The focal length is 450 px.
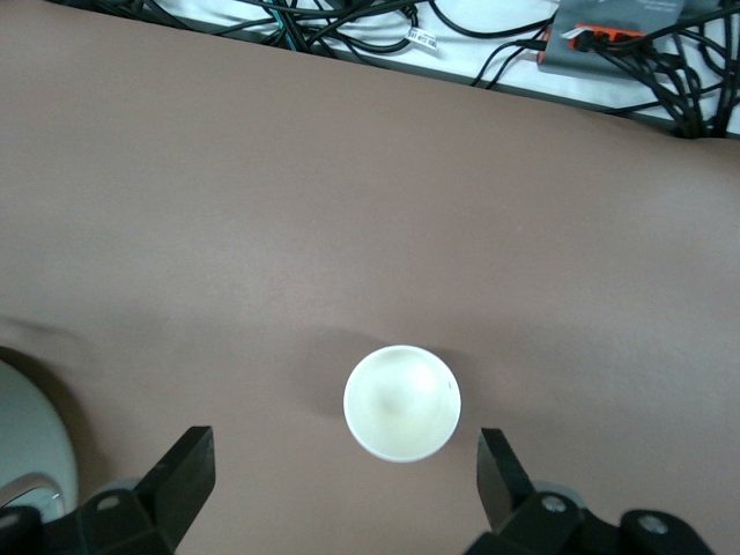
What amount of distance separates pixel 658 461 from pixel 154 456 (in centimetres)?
42.6

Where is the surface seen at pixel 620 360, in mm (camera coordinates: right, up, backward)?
(208, -65, -375)

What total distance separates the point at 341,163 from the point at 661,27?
0.975 feet

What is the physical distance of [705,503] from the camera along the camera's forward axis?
366mm

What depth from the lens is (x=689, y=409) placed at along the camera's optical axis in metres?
0.371

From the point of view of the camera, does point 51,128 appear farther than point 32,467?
Yes

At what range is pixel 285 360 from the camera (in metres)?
0.385

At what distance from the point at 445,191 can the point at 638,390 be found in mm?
234

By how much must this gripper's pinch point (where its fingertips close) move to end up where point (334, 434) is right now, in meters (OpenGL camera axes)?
(-0.023, -0.066, -0.216)

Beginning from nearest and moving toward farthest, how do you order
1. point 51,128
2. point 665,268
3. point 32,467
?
point 32,467 < point 665,268 < point 51,128

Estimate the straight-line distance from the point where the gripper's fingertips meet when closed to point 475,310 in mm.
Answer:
241

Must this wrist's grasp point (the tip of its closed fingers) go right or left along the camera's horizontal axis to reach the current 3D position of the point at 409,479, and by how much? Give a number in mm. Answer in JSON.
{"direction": "right", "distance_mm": 41}

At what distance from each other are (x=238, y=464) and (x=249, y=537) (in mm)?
62

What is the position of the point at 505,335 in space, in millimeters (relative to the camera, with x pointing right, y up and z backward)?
(112, -45, -380)

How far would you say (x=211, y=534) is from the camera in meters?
0.378

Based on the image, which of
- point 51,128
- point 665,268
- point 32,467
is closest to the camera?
point 32,467

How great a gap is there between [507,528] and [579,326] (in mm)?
320

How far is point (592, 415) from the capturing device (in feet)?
1.224

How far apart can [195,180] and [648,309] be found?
16.00 inches

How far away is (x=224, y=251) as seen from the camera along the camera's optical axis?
39.2cm

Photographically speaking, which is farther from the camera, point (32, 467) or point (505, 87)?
point (505, 87)

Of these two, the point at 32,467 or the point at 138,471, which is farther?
the point at 138,471

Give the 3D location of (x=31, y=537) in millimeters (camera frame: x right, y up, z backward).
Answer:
(-74, -55, -97)

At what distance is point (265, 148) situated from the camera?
0.396 metres

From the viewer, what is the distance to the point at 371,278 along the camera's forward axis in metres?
0.386

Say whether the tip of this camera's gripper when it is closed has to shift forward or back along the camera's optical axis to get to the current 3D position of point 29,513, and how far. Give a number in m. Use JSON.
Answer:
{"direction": "back", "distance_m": 0.065}

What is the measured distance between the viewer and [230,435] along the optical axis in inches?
15.06
